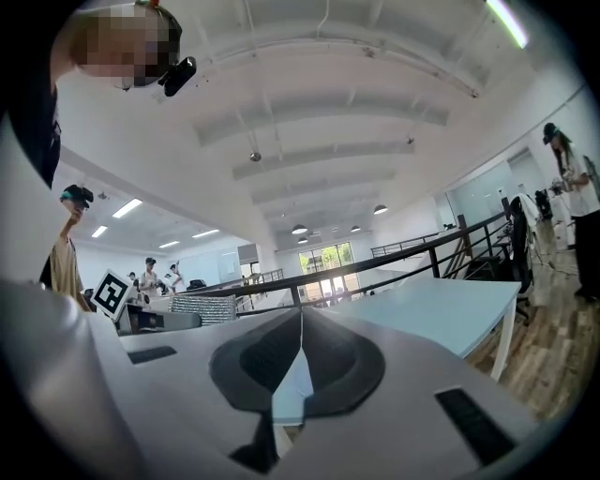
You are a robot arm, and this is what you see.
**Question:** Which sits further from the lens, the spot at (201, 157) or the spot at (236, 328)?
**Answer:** The spot at (201, 157)

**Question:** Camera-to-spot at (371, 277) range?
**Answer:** 6.44 meters

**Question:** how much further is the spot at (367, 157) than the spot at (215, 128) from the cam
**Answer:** 1.79 meters

